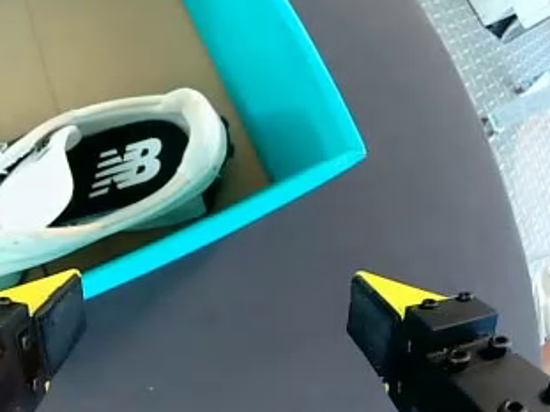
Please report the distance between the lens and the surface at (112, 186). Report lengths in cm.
24.5 cm.
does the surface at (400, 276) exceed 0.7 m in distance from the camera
No.
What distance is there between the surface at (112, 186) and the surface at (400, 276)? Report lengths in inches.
11.6 in.
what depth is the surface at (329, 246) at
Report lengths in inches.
13.8 in.
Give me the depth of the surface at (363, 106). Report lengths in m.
0.380 m.
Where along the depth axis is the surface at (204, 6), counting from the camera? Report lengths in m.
0.281 m.
